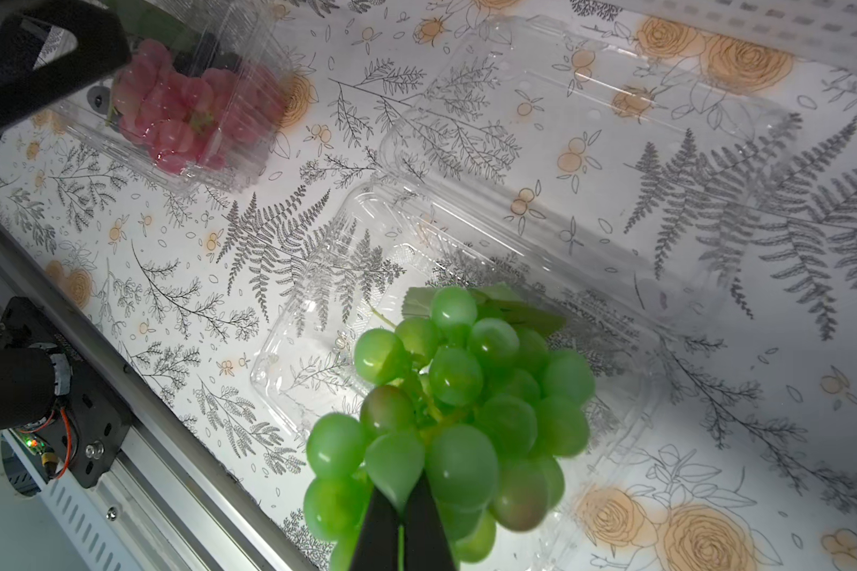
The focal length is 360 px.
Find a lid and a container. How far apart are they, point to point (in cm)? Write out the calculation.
Lid: pixel (574, 145), depth ≈ 21.3 cm
Container: pixel (546, 109), depth ≈ 22.1 cm
Offset across the image ≈ 2.7 cm
Depth offset = 22.1 − 21.3 = 0.8 cm
Total distance = √(offset across the image² + depth offset²) = √(2.7² + 0.8²) = 2.8 cm
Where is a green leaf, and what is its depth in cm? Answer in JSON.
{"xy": [153, 20], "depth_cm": 25.9}
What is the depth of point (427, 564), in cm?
6.3
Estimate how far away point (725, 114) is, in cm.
19.1
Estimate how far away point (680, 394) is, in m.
0.183
